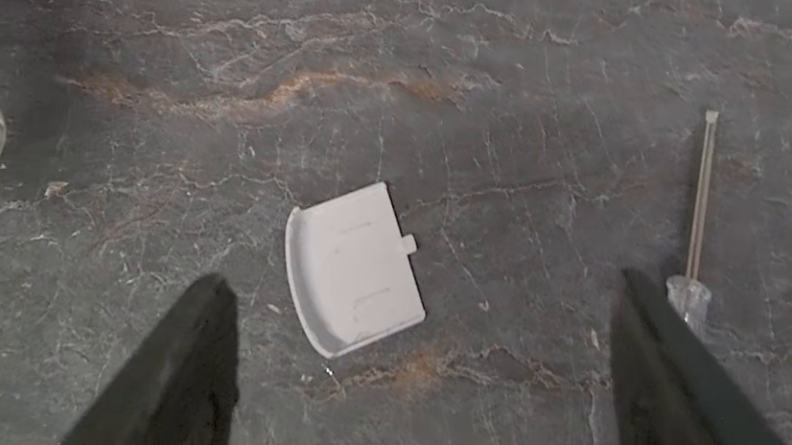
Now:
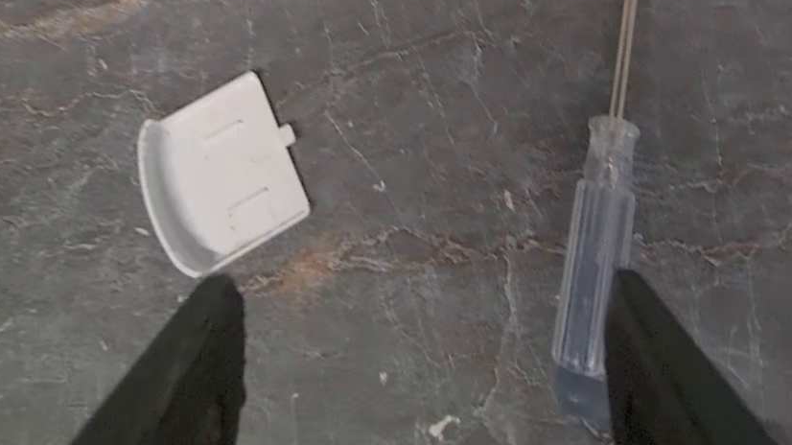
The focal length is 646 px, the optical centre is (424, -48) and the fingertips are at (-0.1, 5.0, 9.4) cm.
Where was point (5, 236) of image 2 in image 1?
[150, 290]
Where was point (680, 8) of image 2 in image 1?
[740, 196]
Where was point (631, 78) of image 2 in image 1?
[702, 249]
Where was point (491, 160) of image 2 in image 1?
[580, 300]
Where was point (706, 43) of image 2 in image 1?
[761, 231]
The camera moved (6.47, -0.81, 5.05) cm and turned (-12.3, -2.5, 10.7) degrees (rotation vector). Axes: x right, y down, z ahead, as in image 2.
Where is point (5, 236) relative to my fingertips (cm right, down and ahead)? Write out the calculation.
In image 1: (150, 290)
Lens distortion: small
With the camera's turn undone = (150, 290) rotated by (12.3, 2.5, -10.7) degrees = (253, 163)
Shift in x = 253 - 5 = 248 px
Pixels from centre = 253 - 424 = -171 px
Depth = (focal length * move right - pixels from centre * move ahead) / shift = (646 * 6.47 - (-171) * 5.05) / 248 = (4179.62 - (-863.55)) / 248 = 5043.17 / 248 = 20.3 cm
Right of the camera ~ -13.2 cm
Down from the camera ~ 8.4 cm
Offset = (right, down, depth) - fingertips = (-13.2, 8.4, 20.3) - (-0.1, 5.0, 9.4) = (-13.1, 3.4, 10.9) cm
Between the fingers? no
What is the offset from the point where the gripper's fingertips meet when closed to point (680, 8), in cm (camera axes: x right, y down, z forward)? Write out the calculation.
In image 1: (740, 196)
Lens distortion: small
With the camera's turn undone = (740, 196) rotated by (12.3, 2.5, -10.7) degrees = (787, -11)
Shift in x = 787 - 680 = 107 px
Pixels from centre = 787 - 424 = 363 px
Depth = (focal length * move right - pixels from centre * move ahead) / shift = (646 * 6.47 - 363 * 5.05) / 107 = (4179.62 - 1833.15) / 107 = 2346.47 / 107 = 21.9 cm
Right of the camera = (x - centre x) * depth / focal length = (680 - 424) * 21.9 / 646 = 8.7 cm
Down from the camera = (y - centre y) * depth / focal length = (8 - (-48)) * 21.9 / 646 = 1.9 cm
Offset = (right, down, depth) - fingertips = (8.7, 1.9, 21.9) - (-0.1, 5.0, 9.4) = (8.8, -3.1, 12.5) cm
Between the fingers? no
